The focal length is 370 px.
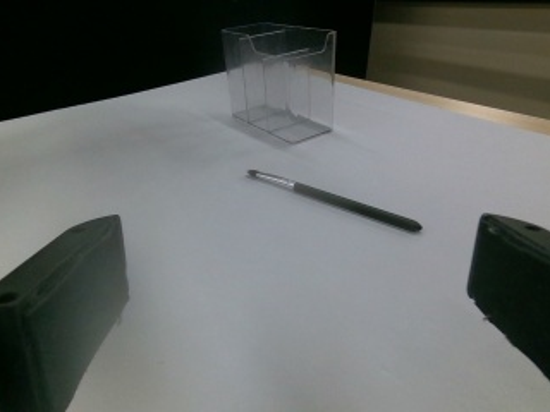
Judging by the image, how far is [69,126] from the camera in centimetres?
47.2

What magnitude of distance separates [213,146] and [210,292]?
21.0 cm

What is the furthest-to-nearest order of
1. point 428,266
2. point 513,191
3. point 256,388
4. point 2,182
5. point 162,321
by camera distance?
point 2,182 → point 513,191 → point 428,266 → point 162,321 → point 256,388

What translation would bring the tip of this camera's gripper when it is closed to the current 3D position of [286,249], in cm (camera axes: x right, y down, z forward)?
(0.2, 2.0, 13.2)

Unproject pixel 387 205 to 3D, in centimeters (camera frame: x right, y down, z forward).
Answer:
(8.4, -0.1, 28.1)

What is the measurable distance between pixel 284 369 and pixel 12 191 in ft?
1.005

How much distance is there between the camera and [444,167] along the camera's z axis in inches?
12.65

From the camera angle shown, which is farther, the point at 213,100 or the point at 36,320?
the point at 213,100

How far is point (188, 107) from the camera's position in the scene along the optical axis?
507 mm

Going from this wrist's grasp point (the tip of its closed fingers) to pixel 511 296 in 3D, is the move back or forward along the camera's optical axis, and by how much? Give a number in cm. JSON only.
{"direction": "back", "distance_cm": 3.1}

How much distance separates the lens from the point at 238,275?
22.6cm

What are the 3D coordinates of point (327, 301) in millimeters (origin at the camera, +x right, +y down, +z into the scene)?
(29, 52, 205)

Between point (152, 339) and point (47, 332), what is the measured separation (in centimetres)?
14.2

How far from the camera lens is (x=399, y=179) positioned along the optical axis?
31.0 cm

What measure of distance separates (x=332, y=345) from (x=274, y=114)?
26.2 cm

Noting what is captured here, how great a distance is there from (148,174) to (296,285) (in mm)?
200

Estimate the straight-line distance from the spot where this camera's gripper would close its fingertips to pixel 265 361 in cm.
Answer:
9.2

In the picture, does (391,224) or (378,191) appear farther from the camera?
(378,191)

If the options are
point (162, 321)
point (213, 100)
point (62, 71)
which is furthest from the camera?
point (62, 71)

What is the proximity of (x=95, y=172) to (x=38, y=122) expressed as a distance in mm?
213

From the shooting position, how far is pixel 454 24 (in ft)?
4.411

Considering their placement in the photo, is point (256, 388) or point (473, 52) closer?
point (256, 388)

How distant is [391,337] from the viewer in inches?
7.20

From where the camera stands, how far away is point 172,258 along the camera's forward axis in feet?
0.798

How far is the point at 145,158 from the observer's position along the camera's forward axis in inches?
14.80

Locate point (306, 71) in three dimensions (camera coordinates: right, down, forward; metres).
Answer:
(0.030, -0.128, 0.353)

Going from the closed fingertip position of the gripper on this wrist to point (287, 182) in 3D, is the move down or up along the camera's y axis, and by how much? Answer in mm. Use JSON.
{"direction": "up", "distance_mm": 28}
